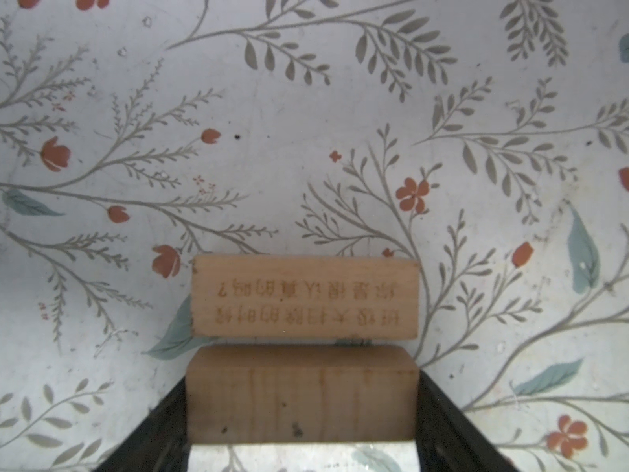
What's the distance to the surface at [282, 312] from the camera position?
It's roughly 8.6 centimeters from the lens.
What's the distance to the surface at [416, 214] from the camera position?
It's roughly 10.4 centimeters from the lens.
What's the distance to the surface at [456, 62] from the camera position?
It's roughly 10.5 centimeters from the lens.
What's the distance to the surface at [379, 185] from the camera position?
It's roughly 10.3 centimeters from the lens.
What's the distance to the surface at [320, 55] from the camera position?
It's roughly 10.2 centimeters from the lens.
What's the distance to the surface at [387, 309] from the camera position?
It's roughly 8.9 centimeters from the lens.
